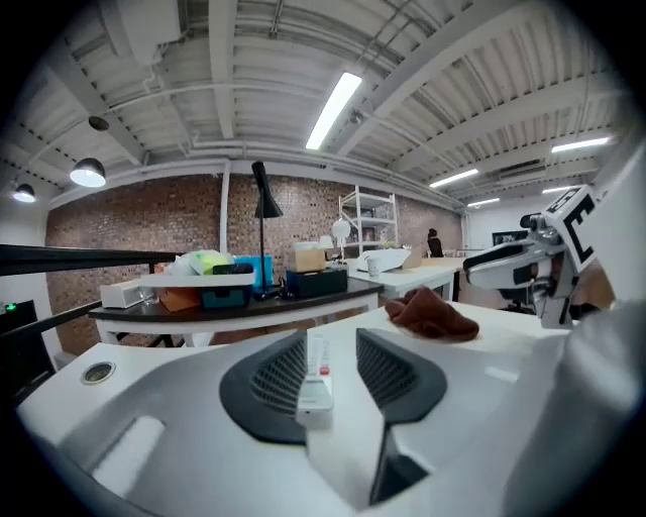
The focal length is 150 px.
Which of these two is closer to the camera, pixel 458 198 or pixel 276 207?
pixel 276 207

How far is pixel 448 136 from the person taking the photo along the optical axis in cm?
190.5

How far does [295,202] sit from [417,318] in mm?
2796

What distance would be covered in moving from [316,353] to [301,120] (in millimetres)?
2902

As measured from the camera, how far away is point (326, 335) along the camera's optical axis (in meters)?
0.260

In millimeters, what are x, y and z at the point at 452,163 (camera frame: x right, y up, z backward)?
(3211, 2339, -2862)

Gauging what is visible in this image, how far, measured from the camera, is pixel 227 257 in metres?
0.554

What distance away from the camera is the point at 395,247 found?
109.4cm

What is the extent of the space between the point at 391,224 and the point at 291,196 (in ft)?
6.992

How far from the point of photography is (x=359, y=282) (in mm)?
723

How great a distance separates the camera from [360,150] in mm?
2796

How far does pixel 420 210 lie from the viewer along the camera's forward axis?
4255 mm

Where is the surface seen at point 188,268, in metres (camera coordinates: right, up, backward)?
(-0.485, -0.046, -0.429)

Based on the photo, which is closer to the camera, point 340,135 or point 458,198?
point 340,135

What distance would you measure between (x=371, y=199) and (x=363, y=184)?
873 mm

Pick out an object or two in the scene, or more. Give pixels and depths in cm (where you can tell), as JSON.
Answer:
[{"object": "slim white remote control", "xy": [315, 376]}, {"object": "cloth", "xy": [429, 315], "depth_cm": 22.0}]

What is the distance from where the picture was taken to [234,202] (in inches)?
90.54

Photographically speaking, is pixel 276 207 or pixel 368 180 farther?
pixel 368 180
